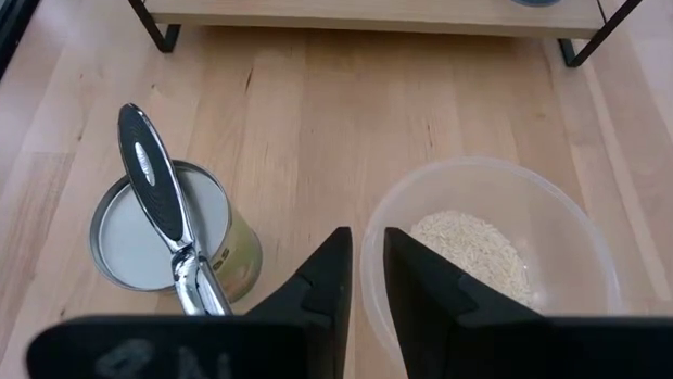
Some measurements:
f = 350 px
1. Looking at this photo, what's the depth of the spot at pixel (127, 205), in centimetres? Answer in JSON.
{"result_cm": 16.7}
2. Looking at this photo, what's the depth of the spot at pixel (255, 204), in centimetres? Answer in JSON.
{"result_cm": 27.8}
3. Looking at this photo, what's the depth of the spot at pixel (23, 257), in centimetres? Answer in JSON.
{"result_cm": 25.9}
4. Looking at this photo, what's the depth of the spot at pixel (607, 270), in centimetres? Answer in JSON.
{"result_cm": 21.2}
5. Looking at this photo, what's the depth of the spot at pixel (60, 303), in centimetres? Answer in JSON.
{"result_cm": 24.6}
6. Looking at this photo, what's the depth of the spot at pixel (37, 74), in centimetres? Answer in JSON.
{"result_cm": 32.5}
